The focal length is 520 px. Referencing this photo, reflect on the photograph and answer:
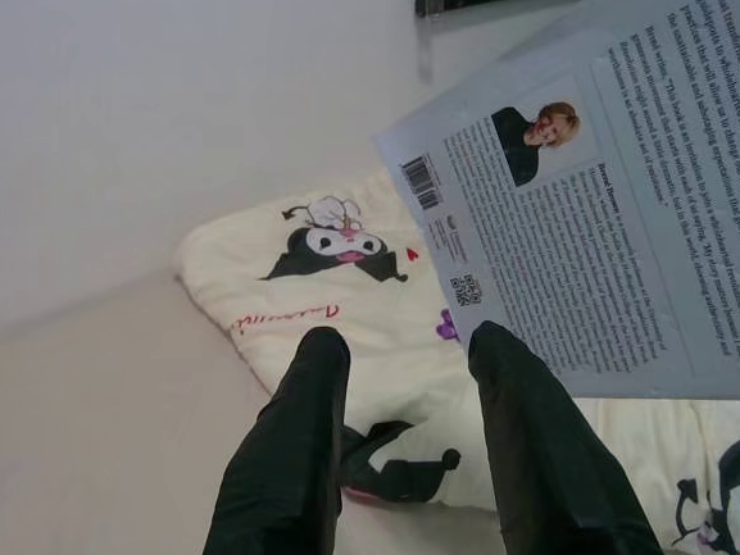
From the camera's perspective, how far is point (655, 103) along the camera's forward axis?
0.550 feet

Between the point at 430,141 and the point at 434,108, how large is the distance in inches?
0.62

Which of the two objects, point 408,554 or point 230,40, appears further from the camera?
point 230,40

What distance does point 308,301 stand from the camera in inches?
27.02

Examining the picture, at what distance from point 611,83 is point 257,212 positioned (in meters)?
0.731

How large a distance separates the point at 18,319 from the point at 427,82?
789 millimetres

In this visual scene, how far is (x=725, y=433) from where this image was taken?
0.432 meters

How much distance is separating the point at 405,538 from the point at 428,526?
0.024m

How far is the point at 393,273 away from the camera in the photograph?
0.738 m

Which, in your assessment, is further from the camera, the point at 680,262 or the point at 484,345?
the point at 680,262

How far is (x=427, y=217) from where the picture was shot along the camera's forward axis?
260 millimetres

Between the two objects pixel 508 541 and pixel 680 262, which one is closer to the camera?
pixel 508 541

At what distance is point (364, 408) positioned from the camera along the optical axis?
52.7cm

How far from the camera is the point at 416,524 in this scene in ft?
1.567

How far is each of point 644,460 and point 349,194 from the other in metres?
0.623

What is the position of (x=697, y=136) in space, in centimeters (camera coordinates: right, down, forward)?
(10.4, -4.5, 16.4)

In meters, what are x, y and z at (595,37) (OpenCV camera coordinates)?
(0.075, -0.080, 0.172)

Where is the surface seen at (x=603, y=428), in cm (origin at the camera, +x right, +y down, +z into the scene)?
(20.2, 13.1, 45.2)

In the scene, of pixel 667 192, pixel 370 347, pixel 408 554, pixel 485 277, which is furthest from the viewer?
pixel 370 347

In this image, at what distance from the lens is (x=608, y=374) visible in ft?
0.737

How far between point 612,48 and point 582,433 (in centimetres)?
14.7

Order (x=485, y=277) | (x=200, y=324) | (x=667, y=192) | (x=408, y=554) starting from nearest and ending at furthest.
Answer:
(x=667, y=192) < (x=485, y=277) < (x=408, y=554) < (x=200, y=324)

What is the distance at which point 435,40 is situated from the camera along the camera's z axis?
929mm
